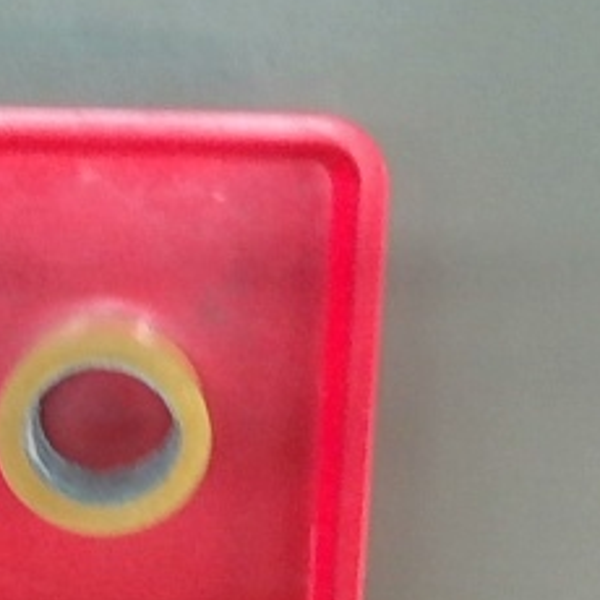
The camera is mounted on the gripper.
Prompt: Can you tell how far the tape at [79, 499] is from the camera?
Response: 55.0 cm

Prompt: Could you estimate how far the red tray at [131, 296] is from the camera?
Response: 56.1 cm

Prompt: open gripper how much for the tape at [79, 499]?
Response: 11.3 cm

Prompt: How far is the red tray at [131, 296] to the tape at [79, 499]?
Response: 11.5 cm

